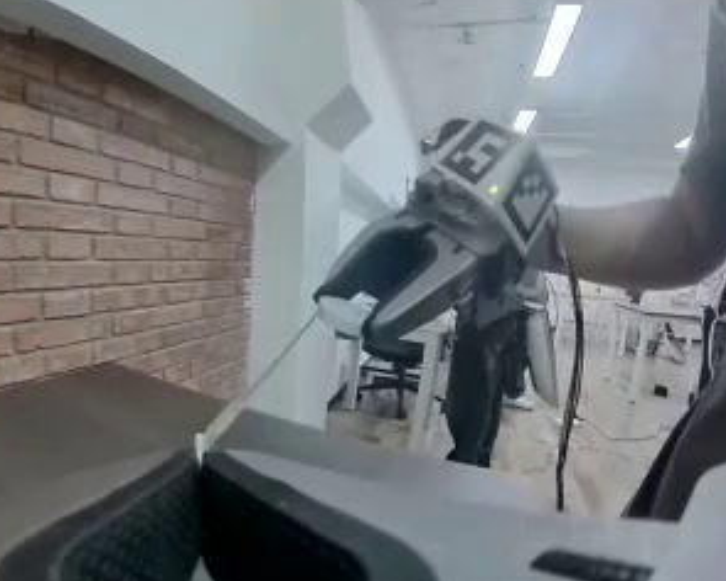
In terms of distance to the camera, between the spot at pixel column 28, row 486 and the spot at pixel column 522, row 417 the larger belongs to the spot at pixel column 522, row 417.
The camera sees the spot at pixel column 52, row 486 at a depth of 28 centimetres.
The spot at pixel column 156, row 294 is at a depth of 84 centimetres.
The 3D distance between the spot at pixel column 52, row 486 and the spot at pixel column 363, row 161 comes to 225 centimetres.
The depth of the spot at pixel column 188, row 8 is 66 centimetres.
Weighing the spot at pixel column 363, row 161 against the spot at pixel column 264, row 262 for camera distance, the nearer is the spot at pixel column 264, row 262.
Measured in 3D, the distance from the spot at pixel column 522, row 417 to the spot at pixel column 188, row 8 is 341 centimetres.
